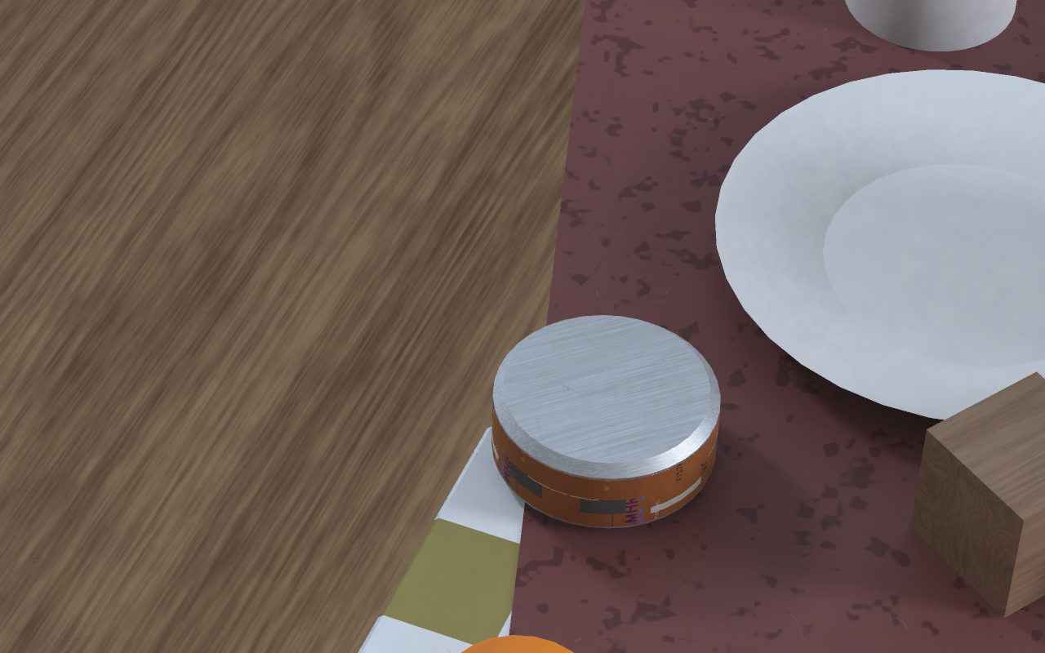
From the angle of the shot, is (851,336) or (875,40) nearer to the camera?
(851,336)

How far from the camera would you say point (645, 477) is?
1.154 m

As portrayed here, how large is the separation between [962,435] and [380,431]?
1266mm

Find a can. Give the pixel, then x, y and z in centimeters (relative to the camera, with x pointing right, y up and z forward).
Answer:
[605,421], at (3.0, -3.5, 116.6)

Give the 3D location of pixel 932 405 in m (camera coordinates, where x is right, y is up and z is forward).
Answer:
(0.156, -0.030, 1.203)

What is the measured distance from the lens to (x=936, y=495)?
45.48 inches

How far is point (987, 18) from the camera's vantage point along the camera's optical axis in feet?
4.504

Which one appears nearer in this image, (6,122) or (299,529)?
(299,529)

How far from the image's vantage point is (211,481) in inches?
92.06

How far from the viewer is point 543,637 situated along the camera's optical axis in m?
1.138

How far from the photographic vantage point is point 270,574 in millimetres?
2275

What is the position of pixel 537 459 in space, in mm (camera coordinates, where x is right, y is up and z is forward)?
(6, -49, 1157)

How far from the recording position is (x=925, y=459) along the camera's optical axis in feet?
3.778

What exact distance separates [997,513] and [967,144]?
24.5 cm

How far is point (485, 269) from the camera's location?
2506 millimetres

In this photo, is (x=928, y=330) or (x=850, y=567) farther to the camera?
(x=928, y=330)

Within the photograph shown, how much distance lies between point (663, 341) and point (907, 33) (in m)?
0.249

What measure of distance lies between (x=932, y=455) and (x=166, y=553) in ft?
3.991
